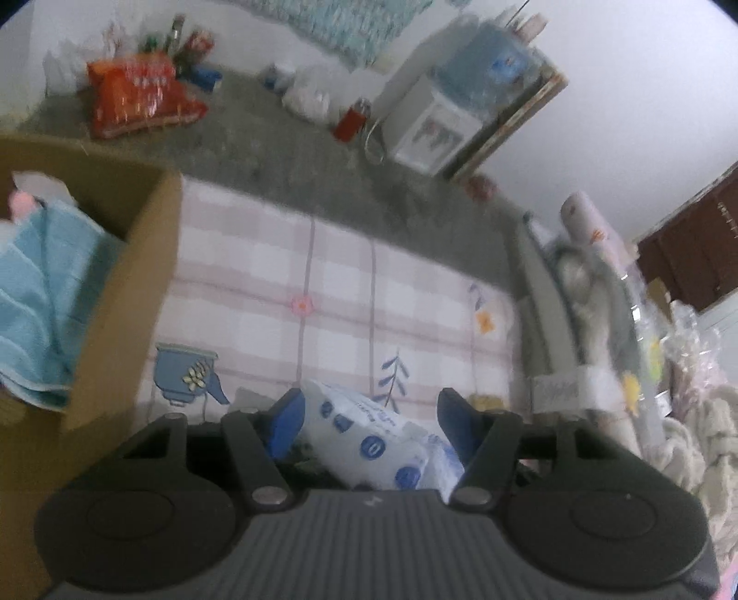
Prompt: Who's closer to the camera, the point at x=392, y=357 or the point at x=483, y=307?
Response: I'd say the point at x=392, y=357.

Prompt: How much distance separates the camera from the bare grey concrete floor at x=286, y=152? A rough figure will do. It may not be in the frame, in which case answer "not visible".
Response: Around 1.03 m.

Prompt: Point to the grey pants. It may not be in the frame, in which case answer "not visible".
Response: not visible

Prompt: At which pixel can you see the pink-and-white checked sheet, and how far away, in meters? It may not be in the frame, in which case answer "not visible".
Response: x=322, y=286, 0.33 m

